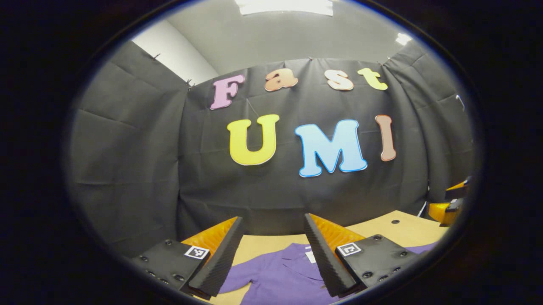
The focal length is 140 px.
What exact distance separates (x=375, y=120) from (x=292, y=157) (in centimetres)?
63.1

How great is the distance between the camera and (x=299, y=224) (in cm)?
70.6

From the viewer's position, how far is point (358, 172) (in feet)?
2.17

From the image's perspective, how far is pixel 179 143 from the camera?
1.07m

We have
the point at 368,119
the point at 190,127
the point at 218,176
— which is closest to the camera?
the point at 368,119

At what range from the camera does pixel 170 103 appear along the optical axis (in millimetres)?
1004

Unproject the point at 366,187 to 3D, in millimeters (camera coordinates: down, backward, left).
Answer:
(213, -640, -565)

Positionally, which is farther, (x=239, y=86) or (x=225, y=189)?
(x=239, y=86)

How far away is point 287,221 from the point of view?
2.381ft

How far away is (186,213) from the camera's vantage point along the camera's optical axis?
2.962ft

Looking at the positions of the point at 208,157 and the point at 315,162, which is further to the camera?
the point at 208,157

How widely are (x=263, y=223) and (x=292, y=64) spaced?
1476mm

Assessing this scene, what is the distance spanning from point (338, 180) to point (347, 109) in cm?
50.7

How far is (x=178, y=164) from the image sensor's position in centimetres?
102.1

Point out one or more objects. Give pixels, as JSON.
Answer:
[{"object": "table", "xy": [407, 231]}]

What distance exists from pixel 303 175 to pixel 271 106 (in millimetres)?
583

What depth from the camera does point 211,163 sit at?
3.043ft

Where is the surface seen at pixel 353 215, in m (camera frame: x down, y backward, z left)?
(0.416, -0.639, -0.504)
